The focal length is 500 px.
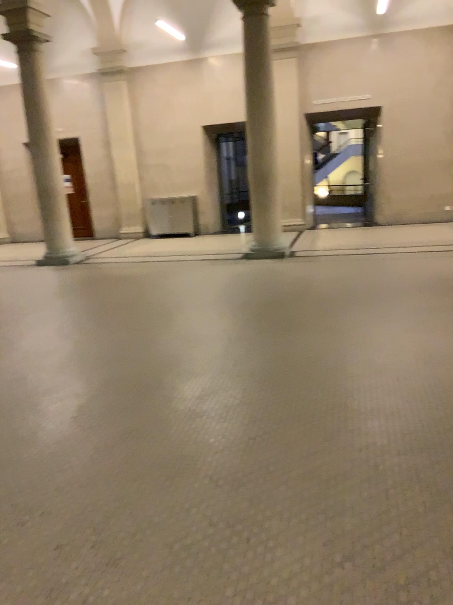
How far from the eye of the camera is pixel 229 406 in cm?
341

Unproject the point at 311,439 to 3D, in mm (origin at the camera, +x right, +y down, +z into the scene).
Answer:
(498, 831, 2922)

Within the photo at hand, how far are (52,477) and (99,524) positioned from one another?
54 cm

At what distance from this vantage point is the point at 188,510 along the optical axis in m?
2.38

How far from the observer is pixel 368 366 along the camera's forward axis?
12.8 ft

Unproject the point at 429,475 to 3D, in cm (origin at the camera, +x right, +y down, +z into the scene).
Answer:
(102, 90, 253)

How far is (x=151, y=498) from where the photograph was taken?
2492mm

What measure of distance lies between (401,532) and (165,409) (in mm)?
1753

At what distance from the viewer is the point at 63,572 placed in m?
2.06

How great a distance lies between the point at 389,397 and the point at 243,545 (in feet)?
5.44

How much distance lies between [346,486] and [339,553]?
45cm

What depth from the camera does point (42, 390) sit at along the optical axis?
390 centimetres

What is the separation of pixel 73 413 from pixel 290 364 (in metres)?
1.70

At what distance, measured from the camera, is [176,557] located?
2.09 m

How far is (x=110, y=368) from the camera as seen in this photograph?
4.24m

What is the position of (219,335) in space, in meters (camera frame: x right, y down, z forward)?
(-0.06, 0.38, 4.88)

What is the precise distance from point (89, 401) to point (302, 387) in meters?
1.53

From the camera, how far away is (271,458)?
2.76 meters
